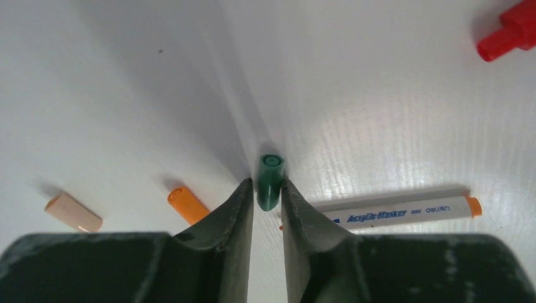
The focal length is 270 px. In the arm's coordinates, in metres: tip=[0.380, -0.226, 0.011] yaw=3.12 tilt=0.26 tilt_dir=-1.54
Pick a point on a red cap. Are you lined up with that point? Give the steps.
Red cap: pixel (514, 36)
Spot straight below the gripper: (266, 184)
Error right in the image ≈ 0.087 m
Error up in the image ≈ 0.079 m
Image right, in the arm's axes = (cos(yaw), sin(yaw)) = (cos(3.12), sin(3.12)) = (-1.000, 0.022)
Image up, in the arm's axes = (-sin(yaw), cos(yaw)) = (-0.022, -1.000)
Move = error right · image right + error up · image up = 0.087 · (-1.000, 0.022) + 0.079 · (-0.022, -1.000) = (-0.089, -0.077) m
New position = tip + move = (0.380, -0.226) + (-0.089, -0.077) = (0.291, -0.303) m
Distance to move = √((-0.089)² + (-0.077)²) = 0.118 m
Lined up (within 0.02 m)? 0.118 ≥ 0.02, so no
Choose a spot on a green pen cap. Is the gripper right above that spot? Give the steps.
Green pen cap: pixel (270, 161)
Spot straight below the gripper: (266, 184)
Error right in the image ≈ 0.003 m
Error up in the image ≈ 0.018 m
Image right, in the arm's axes = (cos(yaw), sin(yaw)) = (cos(3.12), sin(3.12)) = (-1.000, 0.022)
Image up, in the arm's axes = (-sin(yaw), cos(yaw)) = (-0.022, -1.000)
Move = error right · image right + error up · image up = 0.003 · (-1.000, 0.022) + 0.018 · (-0.022, -1.000) = (-0.003, -0.018) m
New position = tip + move = (0.380, -0.226) + (-0.003, -0.018) = (0.377, -0.244) m
Distance to move = √((-0.003)² + (-0.018)²) = 0.018 m
Lined up (within 0.02 m)? 0.018 < 0.02, so yes
